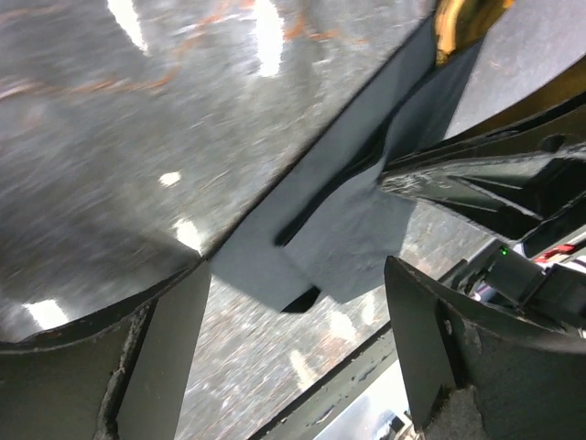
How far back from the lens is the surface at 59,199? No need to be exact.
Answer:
100 millimetres
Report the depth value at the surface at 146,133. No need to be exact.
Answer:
106 millimetres
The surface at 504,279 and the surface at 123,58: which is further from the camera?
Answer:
the surface at 504,279
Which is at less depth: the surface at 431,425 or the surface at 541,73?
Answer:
the surface at 431,425
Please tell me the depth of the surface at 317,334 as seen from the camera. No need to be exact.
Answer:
269 millimetres
